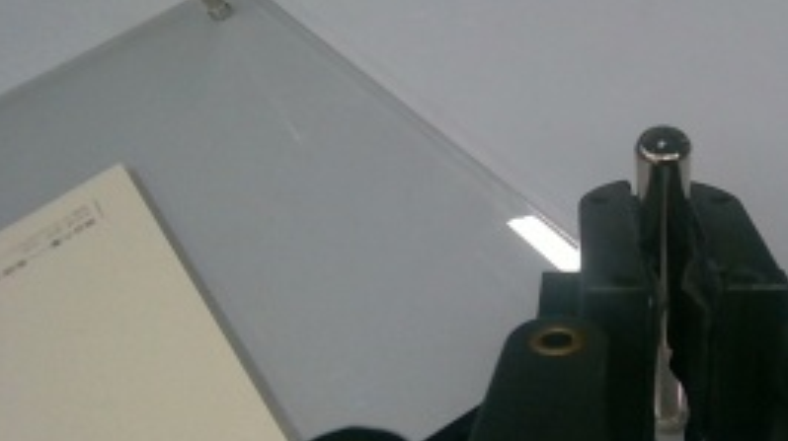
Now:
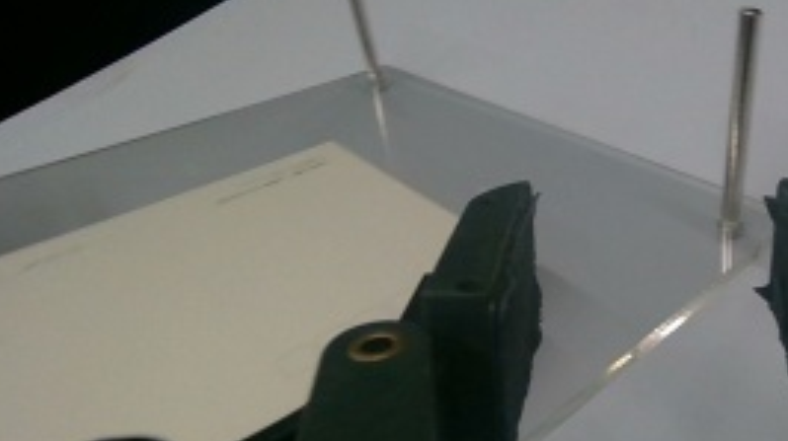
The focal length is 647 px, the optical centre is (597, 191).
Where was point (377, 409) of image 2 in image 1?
on the gripper
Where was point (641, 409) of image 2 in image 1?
out of view
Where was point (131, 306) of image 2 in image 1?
out of view
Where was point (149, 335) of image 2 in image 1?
out of view
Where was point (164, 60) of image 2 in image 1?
out of view
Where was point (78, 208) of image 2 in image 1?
out of view
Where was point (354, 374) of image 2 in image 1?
on the gripper
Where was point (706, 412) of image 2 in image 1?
out of view
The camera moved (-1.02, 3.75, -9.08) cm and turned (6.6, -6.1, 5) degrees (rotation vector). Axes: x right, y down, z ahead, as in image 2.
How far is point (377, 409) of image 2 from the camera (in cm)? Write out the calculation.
In image 1: it moves with the camera, so can't triangulate
Depth ≈ 5.7 cm
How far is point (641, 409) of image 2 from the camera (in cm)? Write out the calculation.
In image 1: out of view, so can't triangulate
Depth ≈ 17.3 cm
